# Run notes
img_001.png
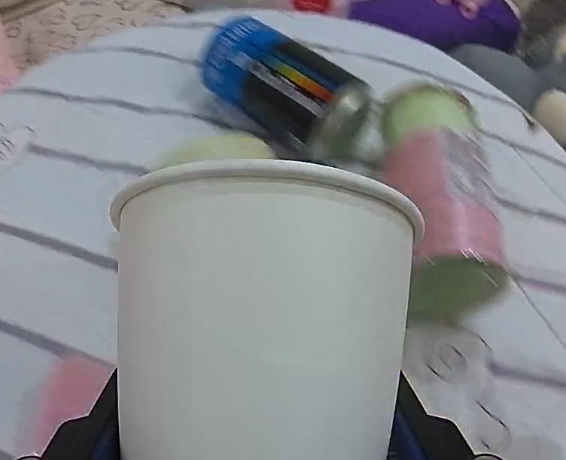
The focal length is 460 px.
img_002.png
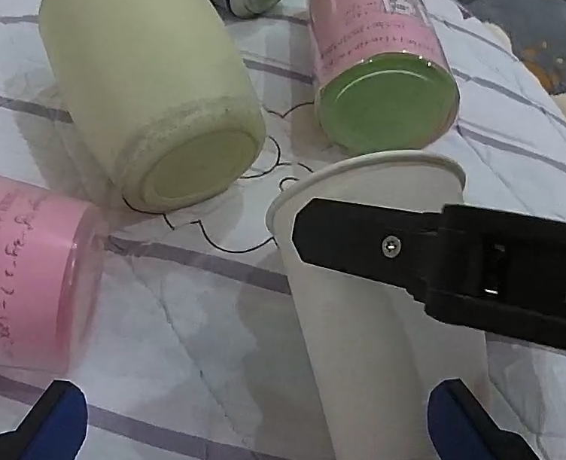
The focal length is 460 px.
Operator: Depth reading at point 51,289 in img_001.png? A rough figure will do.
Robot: 242 mm.
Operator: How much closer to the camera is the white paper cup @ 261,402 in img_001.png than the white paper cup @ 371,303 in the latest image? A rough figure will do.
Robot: 41 mm.
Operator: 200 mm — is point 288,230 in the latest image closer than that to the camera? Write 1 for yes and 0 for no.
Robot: 1
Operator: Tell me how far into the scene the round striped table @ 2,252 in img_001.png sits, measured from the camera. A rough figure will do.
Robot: 253 mm.
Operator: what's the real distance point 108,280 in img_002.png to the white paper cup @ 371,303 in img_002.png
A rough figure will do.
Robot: 99 mm.
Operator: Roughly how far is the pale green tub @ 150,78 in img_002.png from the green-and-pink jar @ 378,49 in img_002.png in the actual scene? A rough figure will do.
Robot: 92 mm.
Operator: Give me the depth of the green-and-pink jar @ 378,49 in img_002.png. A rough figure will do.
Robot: 179 mm.
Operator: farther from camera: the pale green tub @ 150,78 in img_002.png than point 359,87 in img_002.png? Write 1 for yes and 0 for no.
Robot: 0
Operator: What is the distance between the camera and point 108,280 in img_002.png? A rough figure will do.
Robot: 164 mm.
